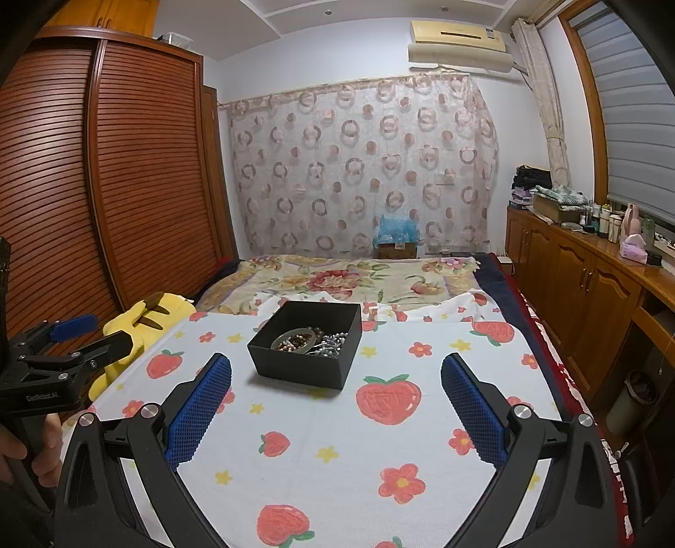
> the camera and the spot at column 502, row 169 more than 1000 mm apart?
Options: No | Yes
Yes
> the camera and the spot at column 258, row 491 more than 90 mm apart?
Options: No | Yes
Yes
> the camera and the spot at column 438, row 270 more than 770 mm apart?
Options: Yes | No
Yes
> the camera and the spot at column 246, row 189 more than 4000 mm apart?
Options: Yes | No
No
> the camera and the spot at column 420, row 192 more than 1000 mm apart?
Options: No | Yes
Yes
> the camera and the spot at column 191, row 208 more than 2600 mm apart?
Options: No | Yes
No
